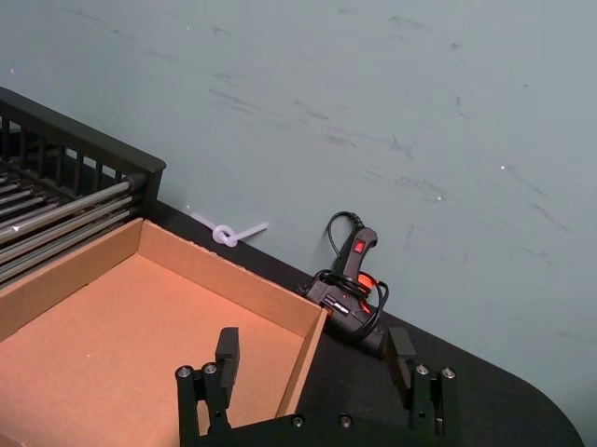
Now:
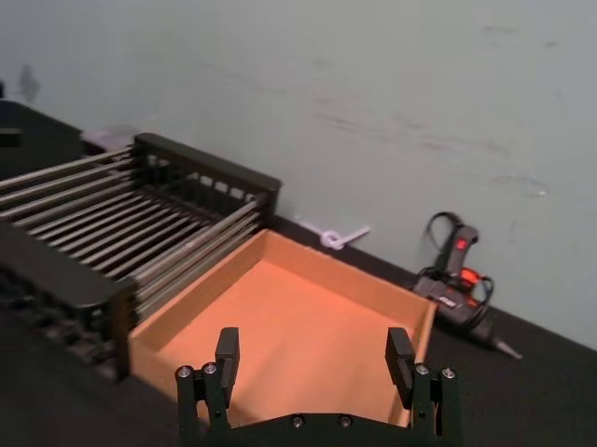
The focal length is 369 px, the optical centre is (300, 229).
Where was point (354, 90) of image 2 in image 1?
[258, 70]
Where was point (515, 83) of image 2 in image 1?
[420, 83]
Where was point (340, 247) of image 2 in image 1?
[234, 244]
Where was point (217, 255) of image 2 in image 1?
[67, 245]
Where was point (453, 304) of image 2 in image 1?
[347, 310]
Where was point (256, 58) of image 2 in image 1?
[147, 16]
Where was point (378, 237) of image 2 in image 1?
[274, 235]
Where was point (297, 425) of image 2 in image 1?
on the gripper
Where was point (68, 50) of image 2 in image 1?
out of view
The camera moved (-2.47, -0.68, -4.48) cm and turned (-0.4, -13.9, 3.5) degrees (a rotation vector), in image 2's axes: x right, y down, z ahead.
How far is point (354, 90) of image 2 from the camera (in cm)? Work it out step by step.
Match in image 1: (258, 70)
Lens distortion: small
Corrected for the turn = (258, 70) rotated by (0.4, 13.9, -3.5) degrees = (338, 67)
Parallax in y = 67 − 90 = -23 px
Pixels from centre = 67 − 229 = -162 px
Depth = (focal length × move down − pixels from centre × move ahead) / parallax = (369 × (-0.68) − (-162) × (-4.48)) / (-23) = (-250.92 − 725.76) / (-23) = -976.68 / (-23) = 42.5 cm
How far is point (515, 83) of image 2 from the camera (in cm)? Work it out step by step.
Match in image 1: (420, 83)
Lens distortion: small
Corrected for the turn = (420, 83) rotated by (0.4, 13.9, -3.5) degrees = (519, 52)
Parallax in y = 52 − 83 = -31 px
Pixels from centre = 52 − 229 = -177 px
Depth = (focal length × move down − pixels from centre × move ahead) / parallax = (369 × (-0.68) − (-177) × (-4.48)) / (-31) = (-250.92 − 792.96) / (-31) = -1043.88 / (-31) = 33.7 cm
